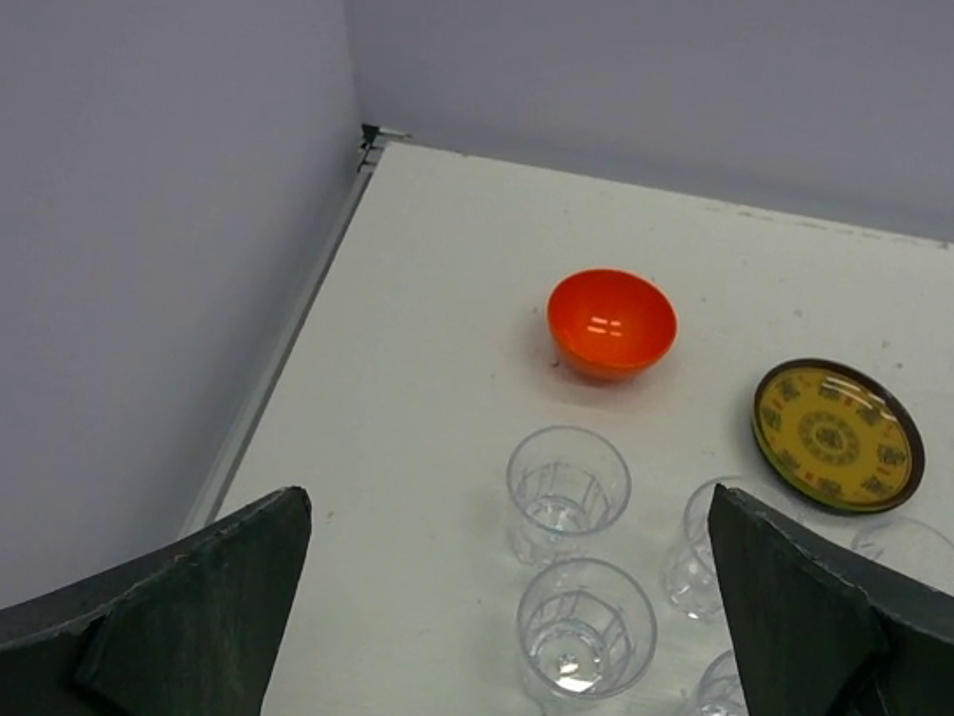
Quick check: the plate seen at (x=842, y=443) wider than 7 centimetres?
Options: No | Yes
Yes
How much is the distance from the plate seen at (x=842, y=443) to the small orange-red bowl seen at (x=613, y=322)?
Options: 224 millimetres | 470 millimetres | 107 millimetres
224 millimetres
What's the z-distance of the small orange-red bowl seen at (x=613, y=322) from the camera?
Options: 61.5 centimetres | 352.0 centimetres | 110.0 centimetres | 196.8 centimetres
61.5 centimetres
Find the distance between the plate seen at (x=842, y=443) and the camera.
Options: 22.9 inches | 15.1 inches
22.9 inches
